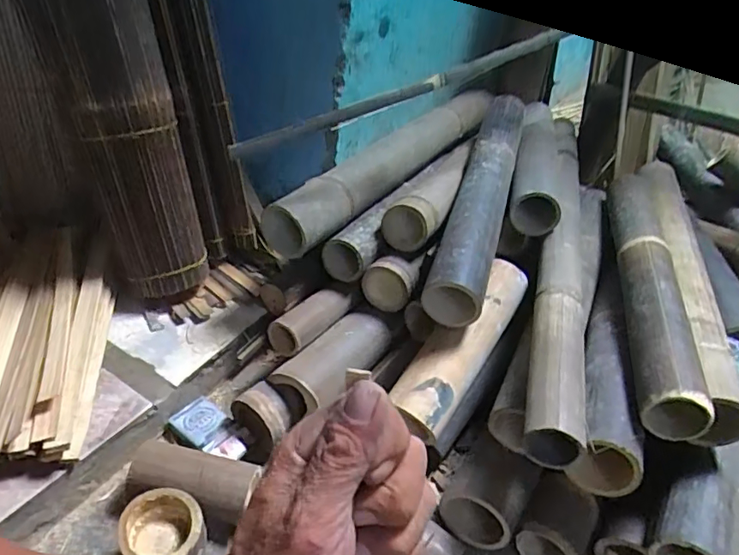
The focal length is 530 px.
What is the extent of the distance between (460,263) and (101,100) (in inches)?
17.11

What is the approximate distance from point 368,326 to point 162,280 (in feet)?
0.905

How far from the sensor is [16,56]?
62.6 cm

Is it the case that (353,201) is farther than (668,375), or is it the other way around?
(353,201)

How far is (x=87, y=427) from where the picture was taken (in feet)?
1.787

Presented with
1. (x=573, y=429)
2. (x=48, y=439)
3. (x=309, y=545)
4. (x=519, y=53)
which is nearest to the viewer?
(x=309, y=545)

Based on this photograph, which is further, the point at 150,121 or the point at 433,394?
the point at 150,121

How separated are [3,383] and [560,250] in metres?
0.634

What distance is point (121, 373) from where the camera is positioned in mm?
620

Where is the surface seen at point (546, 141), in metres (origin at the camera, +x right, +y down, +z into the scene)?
(0.290, -0.224, 0.884)

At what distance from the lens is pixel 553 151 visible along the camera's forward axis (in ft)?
2.886

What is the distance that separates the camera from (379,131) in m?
0.777

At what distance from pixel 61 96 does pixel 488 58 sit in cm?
53.6

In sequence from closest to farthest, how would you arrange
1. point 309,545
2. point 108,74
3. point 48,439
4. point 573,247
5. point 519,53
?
point 309,545 < point 48,439 < point 108,74 < point 573,247 < point 519,53

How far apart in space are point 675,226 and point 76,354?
0.759 metres

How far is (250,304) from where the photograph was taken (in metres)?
0.742

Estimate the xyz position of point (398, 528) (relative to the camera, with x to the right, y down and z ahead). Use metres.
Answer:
(0.013, 0.113, 0.240)

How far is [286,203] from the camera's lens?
0.647 metres

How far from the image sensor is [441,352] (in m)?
0.601

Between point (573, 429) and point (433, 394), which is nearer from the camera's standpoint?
point (573, 429)

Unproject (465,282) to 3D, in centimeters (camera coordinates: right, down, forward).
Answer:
(10.0, 0.5, 56.3)

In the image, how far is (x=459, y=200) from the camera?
719 millimetres

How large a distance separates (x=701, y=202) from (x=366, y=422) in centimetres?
111.3
